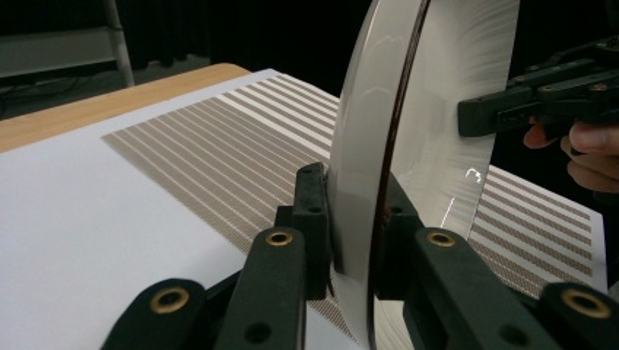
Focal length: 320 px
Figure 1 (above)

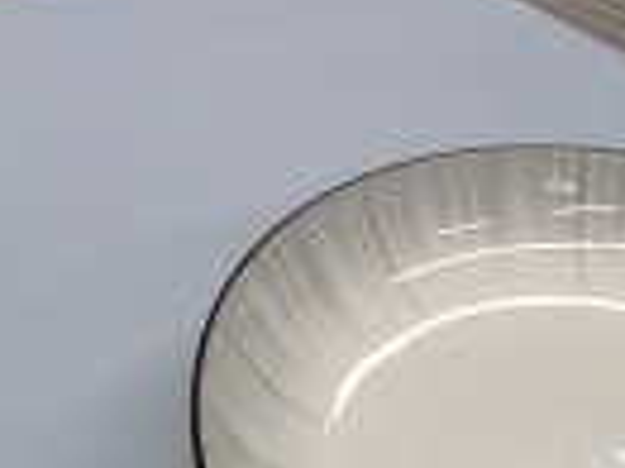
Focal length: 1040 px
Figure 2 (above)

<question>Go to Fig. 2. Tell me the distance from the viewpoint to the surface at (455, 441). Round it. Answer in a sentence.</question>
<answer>The surface at (455, 441) appears at a camera distance of 24 cm.</answer>
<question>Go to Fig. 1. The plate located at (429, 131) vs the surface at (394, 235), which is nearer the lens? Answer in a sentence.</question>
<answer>When the plate located at (429, 131) and the surface at (394, 235) are compared by distance to the camera, the closer is the surface at (394, 235).</answer>
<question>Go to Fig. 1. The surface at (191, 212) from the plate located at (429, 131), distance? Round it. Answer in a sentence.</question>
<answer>Going straight from the surface at (191, 212) to the plate located at (429, 131) covers 20 cm.</answer>
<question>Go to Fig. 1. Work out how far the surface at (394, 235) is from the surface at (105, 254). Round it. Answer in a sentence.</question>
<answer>Taking depth into account, the surface at (394, 235) and the surface at (105, 254) are 23 cm apart.</answer>
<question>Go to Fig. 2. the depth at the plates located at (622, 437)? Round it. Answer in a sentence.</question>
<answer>The estimated depth of the plates located at (622, 437) from the camera is 25 cm.</answer>
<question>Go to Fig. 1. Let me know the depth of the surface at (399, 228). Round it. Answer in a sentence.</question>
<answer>The z-distance from the camera to the surface at (399, 228) is 8 cm.</answer>
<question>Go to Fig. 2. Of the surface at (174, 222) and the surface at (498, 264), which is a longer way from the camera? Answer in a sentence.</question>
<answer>Comparing the surface at (174, 222) with the surface at (498, 264), the object at greater depth is the surface at (174, 222).</answer>
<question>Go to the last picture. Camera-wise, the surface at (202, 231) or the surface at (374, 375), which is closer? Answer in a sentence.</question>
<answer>From the camera's viewpoint, the closer of the surface at (202, 231) and the surface at (374, 375) is the surface at (374, 375).</answer>
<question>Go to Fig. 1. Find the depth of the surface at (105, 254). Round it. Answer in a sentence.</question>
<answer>Along the camera's viewing axis, the surface at (105, 254) is 23 cm out.</answer>
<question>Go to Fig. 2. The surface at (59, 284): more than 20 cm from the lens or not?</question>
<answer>yep</answer>
